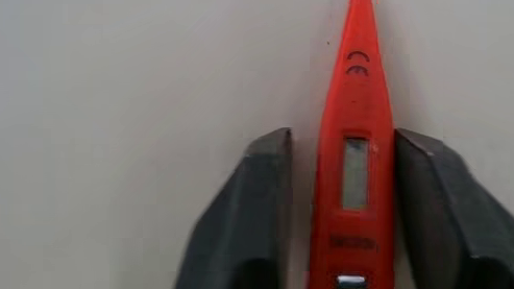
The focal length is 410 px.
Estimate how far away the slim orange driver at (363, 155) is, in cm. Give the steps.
Actual span ≈ 1.7 cm
Edge pixels: (318, 153), (392, 157)
Apparent span = √((392 − 318)² + (157 − 153)²) = 74 px
Distance = focal length × actual span ÷ apparent span = 410 × 1.7 ÷ 74 = 9.4 cm
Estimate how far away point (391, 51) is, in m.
0.105
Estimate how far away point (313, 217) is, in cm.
8.7
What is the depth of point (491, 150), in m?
0.098
